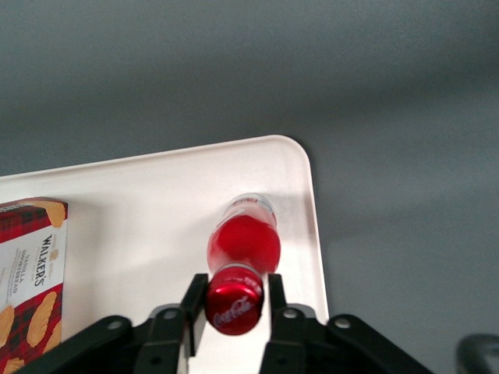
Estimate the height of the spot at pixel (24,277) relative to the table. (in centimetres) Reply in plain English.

Its height is 5.7 cm.

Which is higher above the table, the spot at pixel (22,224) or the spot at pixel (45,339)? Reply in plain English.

It's the spot at pixel (22,224).

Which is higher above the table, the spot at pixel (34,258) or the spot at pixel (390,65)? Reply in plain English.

The spot at pixel (34,258) is higher.

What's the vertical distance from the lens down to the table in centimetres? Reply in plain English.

It's 31.3 cm up.

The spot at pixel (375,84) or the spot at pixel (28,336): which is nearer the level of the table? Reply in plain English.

The spot at pixel (375,84) is lower.

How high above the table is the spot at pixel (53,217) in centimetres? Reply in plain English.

Its height is 2.4 cm.

